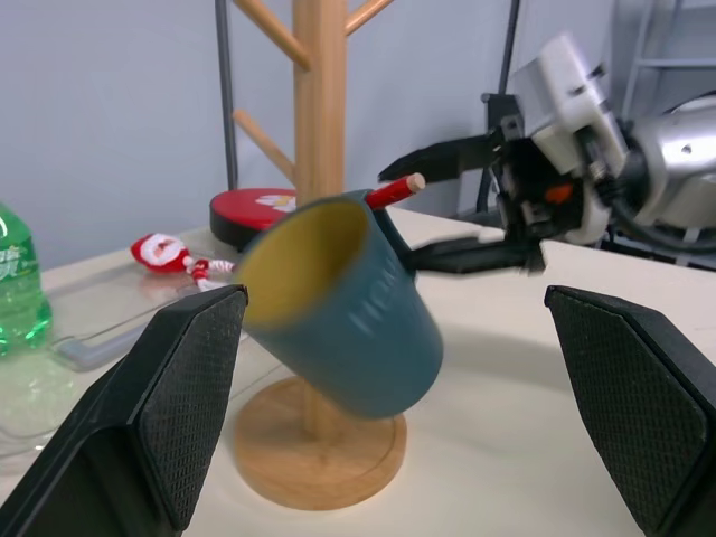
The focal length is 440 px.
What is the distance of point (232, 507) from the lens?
10.46 inches

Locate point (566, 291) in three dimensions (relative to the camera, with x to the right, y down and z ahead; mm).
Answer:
(43, 5, 91)

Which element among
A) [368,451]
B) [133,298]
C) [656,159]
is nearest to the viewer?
[656,159]

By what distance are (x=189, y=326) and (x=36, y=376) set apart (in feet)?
1.317

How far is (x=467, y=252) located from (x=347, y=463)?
15.8 centimetres

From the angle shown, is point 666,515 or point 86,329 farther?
point 86,329

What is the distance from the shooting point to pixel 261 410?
1.076 ft

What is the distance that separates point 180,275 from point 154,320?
517mm

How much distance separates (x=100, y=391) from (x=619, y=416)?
0.083 m

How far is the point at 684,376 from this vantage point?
0.062 m

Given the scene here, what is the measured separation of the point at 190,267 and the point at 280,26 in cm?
39.6

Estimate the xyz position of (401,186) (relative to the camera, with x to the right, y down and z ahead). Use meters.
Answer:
(0.022, -0.042, 0.226)

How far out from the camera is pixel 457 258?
9.48 inches

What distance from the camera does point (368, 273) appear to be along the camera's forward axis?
0.197 meters

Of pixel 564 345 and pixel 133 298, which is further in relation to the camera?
pixel 133 298

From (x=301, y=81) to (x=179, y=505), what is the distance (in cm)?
21.6

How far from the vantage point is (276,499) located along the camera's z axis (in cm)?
27.1

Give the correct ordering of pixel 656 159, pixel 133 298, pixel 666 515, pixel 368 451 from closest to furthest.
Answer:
pixel 666 515 < pixel 656 159 < pixel 368 451 < pixel 133 298

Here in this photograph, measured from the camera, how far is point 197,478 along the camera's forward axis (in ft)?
0.236

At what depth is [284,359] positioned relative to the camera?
0.211m

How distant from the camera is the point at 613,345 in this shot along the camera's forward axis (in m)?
0.077

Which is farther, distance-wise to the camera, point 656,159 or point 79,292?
point 79,292

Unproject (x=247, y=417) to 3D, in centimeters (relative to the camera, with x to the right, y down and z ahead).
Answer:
(-8.0, 10.8, 32.1)
